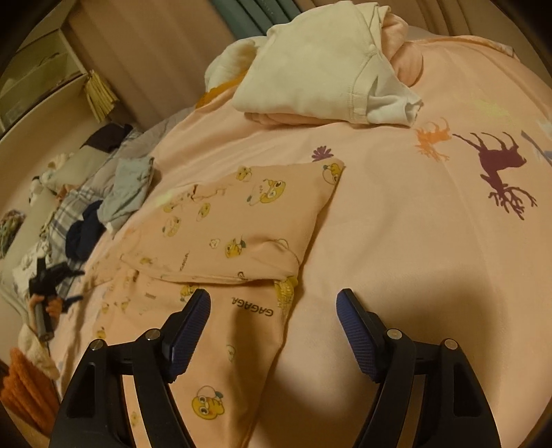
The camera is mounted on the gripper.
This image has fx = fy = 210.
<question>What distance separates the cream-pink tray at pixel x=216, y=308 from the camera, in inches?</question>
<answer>cream-pink tray not visible</answer>
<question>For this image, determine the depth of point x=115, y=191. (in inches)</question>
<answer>22.8in</answer>
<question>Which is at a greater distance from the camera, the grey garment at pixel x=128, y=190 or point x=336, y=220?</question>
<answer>the grey garment at pixel x=128, y=190</answer>
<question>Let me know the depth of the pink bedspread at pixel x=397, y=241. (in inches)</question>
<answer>4.7in</answer>
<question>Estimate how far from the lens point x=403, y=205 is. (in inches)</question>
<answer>5.1in</answer>
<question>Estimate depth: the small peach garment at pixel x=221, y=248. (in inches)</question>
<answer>7.5in</answer>
